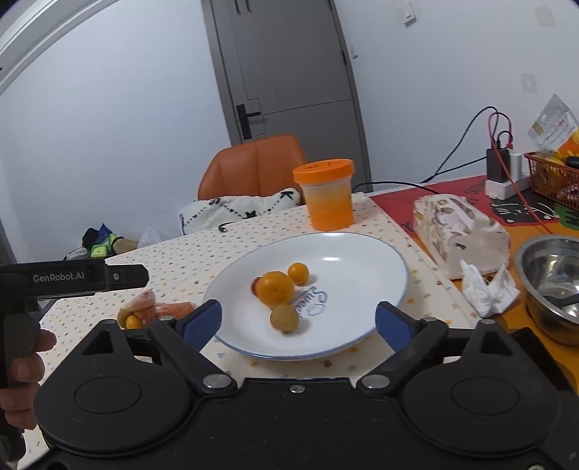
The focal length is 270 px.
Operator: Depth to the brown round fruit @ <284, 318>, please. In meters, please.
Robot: 0.241
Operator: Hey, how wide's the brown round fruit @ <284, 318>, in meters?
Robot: 0.027
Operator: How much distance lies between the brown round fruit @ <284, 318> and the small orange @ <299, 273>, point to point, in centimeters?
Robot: 7.4
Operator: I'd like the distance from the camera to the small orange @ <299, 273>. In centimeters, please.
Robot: 30.5
